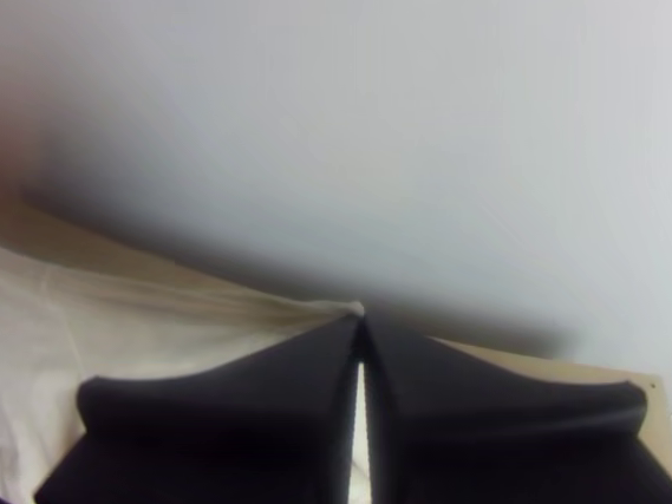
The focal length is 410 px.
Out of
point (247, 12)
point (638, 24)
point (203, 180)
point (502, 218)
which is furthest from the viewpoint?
point (203, 180)

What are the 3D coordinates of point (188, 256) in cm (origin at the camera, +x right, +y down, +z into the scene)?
(-24.6, 1.1, 64.8)

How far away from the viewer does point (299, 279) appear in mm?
601

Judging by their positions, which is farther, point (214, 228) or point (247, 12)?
point (214, 228)

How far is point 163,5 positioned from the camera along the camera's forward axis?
0.388m

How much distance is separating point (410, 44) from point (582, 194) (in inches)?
9.98

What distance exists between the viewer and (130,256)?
49.3 cm

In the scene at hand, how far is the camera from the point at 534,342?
21.96 inches

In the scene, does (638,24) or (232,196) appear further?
(232,196)

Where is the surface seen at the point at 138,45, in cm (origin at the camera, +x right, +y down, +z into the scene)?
(-26.1, -25.9, 43.0)

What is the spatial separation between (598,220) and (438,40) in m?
0.279

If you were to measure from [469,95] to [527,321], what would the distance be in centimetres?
34.0

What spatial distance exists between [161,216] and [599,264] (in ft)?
2.112

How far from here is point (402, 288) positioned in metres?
0.555

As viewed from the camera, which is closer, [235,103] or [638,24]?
[638,24]

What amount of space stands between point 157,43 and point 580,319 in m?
0.685

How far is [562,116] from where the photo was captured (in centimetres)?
35.0

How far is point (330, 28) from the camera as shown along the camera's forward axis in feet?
1.196

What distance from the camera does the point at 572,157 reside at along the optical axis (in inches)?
14.70

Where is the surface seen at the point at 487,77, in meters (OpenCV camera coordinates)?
(0.147, -0.170, 0.352)

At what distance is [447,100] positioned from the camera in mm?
380

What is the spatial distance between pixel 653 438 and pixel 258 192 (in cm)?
58.1

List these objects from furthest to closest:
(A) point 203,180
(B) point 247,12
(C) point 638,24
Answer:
(A) point 203,180
(B) point 247,12
(C) point 638,24
